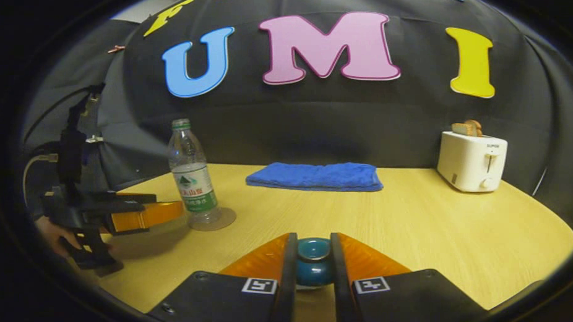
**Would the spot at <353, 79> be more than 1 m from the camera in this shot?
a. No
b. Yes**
a.

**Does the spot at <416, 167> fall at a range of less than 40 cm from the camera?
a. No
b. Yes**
a.

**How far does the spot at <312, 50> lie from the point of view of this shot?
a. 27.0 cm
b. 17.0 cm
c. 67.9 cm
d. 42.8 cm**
d.

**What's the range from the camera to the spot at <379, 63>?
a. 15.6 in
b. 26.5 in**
a.

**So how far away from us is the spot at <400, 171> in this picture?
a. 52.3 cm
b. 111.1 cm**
a.

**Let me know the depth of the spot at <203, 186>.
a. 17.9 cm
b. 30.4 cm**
b.

